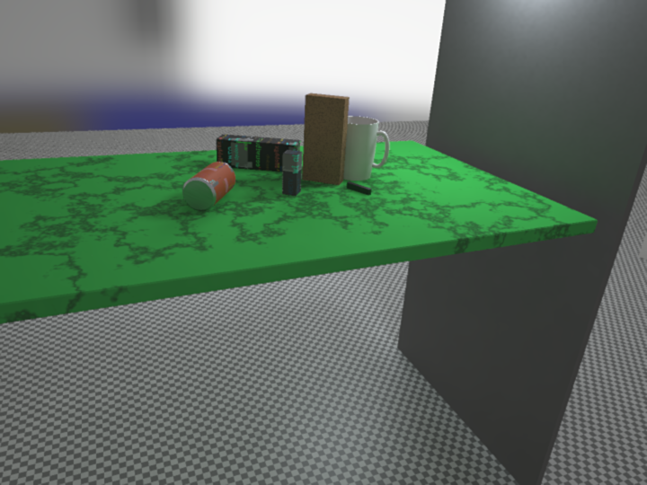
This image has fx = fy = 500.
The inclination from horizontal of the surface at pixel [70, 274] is 0 deg.
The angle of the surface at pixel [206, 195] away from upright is 0 deg.
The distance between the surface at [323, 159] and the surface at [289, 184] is 123 millimetres.
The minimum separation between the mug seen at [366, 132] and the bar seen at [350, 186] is 52 millimetres.
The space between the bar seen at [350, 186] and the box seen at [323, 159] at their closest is 23 millimetres.
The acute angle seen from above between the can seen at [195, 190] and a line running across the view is 81 deg.
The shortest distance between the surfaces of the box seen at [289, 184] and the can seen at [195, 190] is 96 millimetres.
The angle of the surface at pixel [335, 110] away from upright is 0 deg.
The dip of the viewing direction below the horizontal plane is 24 deg.
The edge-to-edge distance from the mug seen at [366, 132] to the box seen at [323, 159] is 9 millimetres.
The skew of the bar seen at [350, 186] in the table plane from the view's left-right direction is 43 deg.
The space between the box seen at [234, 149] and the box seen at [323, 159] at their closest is 32 millimetres.
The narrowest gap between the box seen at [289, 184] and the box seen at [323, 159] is 82 millimetres.
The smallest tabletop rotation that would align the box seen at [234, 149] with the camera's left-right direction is 6 deg.
